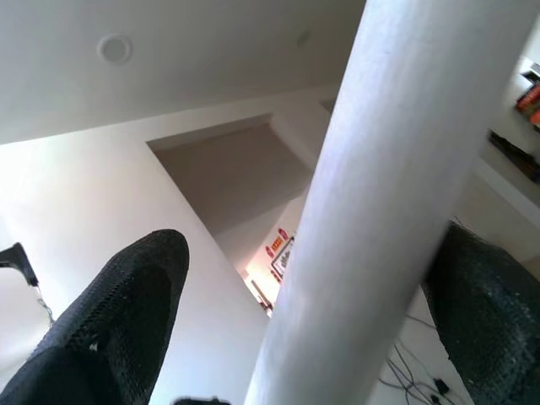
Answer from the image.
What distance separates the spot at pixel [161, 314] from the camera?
Around 7.9 cm

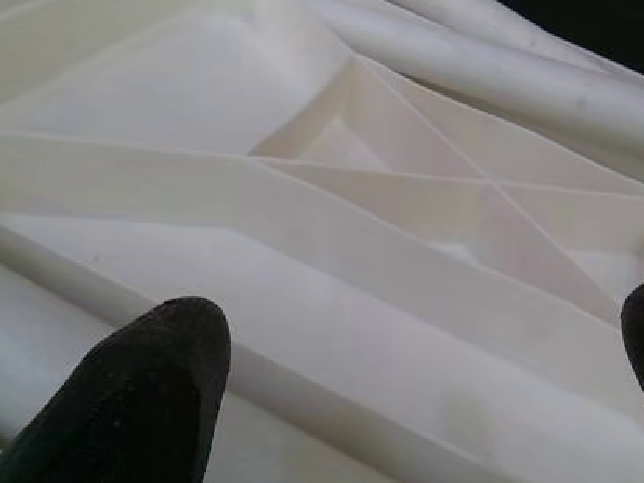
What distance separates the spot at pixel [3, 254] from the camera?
Around 19.3 cm

